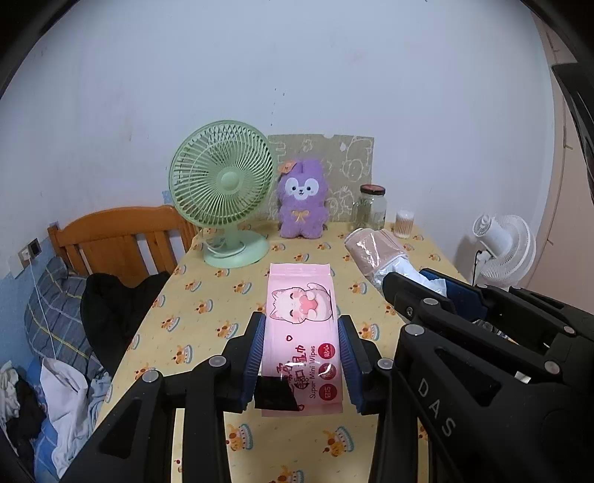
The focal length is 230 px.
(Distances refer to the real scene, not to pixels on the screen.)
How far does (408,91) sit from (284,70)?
37.9 cm

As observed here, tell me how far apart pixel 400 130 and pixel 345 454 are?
0.77 m

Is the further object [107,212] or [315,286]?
[107,212]

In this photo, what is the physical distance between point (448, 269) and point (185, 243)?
2.613 feet

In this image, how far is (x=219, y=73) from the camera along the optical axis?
46.6cm

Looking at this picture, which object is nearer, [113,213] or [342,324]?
[342,324]

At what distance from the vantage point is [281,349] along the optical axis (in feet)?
0.35

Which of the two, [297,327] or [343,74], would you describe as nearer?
[297,327]

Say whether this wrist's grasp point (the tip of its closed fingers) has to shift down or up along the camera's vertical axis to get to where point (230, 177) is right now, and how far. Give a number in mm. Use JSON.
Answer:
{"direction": "up", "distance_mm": 181}

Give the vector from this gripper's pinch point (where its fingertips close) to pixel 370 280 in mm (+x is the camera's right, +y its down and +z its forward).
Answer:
(46, -22, 12)

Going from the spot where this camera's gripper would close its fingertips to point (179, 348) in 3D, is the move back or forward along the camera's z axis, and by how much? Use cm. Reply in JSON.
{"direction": "forward", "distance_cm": 18.7}

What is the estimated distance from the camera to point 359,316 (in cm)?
38.0

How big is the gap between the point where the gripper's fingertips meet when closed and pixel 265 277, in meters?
0.36

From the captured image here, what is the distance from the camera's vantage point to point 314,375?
102 mm

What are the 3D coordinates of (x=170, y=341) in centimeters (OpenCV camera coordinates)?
(-21.8, 13.8, 32.7)

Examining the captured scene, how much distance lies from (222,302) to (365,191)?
0.45 meters

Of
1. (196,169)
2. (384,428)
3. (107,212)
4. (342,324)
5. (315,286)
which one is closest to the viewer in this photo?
(384,428)

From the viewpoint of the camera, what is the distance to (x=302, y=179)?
1.948 feet

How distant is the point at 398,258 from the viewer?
13.4 cm

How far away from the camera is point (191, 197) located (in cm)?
37.3

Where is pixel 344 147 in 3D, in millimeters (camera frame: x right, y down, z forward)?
(132, -330, 608)

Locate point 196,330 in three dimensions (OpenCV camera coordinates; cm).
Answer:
(-17.7, 12.2, 35.4)

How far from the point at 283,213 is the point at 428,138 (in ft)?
1.75

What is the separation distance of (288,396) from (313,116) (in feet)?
2.17

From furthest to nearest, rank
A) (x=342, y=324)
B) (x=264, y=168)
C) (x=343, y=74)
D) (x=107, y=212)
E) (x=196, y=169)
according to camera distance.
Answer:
(x=107, y=212), (x=343, y=74), (x=264, y=168), (x=196, y=169), (x=342, y=324)

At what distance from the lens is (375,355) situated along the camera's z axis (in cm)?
8.0

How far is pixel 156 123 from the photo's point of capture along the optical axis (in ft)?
1.70
